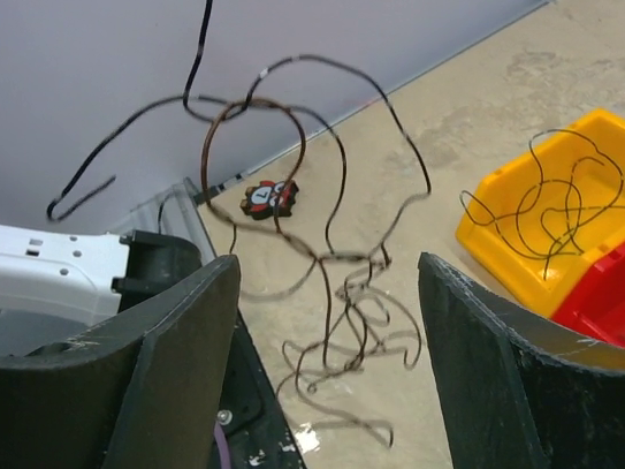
Relative to my fingers, the yellow bin seen at (547, 243) is on my right.
Depth-wise, along the approach, the yellow bin seen at (547, 243) lies in front of the fingers by 0.173 m.
